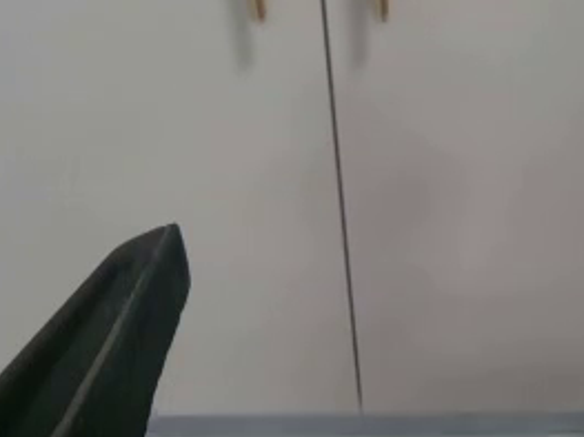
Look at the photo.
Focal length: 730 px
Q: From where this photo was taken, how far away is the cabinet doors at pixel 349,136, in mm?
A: 511 millimeters, roughly.
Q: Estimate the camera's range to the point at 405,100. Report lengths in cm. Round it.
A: That's 49 centimeters.
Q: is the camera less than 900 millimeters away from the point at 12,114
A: yes
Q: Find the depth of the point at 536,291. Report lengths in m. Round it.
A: Maybe 0.58 meters.
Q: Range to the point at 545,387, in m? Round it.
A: 0.65 meters from the camera.
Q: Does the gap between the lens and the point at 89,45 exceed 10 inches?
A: yes
